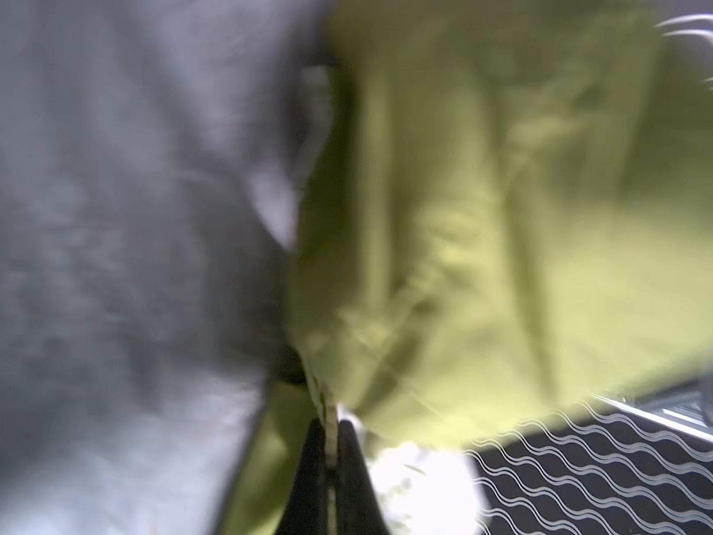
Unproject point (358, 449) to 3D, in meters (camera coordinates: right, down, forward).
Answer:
(0.000, 0.043, 0.079)

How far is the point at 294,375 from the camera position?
0.126 metres

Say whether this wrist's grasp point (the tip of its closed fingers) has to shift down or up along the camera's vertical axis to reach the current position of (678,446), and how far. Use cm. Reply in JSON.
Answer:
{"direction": "down", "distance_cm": 30.0}

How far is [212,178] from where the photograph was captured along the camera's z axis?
7.6cm

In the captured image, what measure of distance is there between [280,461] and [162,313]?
6.9 cm

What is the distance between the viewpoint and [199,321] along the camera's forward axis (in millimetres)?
83

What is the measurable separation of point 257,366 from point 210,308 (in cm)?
3.6

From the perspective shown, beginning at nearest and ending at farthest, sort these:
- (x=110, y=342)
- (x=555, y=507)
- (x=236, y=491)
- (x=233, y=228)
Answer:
(x=110, y=342), (x=233, y=228), (x=236, y=491), (x=555, y=507)

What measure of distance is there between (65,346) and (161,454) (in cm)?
4.3

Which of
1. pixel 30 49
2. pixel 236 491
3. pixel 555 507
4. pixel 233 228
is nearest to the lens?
pixel 30 49

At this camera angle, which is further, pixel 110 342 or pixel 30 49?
pixel 110 342

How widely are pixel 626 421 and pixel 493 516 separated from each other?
36.3 cm

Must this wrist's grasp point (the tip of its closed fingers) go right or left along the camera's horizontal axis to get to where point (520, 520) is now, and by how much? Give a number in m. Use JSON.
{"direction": "right", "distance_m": 0.376}

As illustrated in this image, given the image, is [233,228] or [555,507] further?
[555,507]

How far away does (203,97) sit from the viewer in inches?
2.65

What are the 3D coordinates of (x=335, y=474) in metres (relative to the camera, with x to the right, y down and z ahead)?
(-0.005, 0.045, 0.071)

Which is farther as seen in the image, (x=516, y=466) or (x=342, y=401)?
(x=516, y=466)

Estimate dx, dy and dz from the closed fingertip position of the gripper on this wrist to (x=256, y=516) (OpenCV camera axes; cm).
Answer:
(-2.7, 3.3, 0.8)

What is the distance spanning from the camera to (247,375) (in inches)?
4.25

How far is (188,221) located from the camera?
0.238 feet

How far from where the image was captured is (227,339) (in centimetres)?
9.5

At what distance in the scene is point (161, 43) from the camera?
0.057 meters

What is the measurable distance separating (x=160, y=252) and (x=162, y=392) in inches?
1.43

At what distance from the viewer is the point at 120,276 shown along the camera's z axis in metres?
0.062

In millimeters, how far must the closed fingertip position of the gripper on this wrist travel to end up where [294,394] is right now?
27

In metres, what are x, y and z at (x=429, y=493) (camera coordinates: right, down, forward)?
(0.029, 0.086, 0.129)
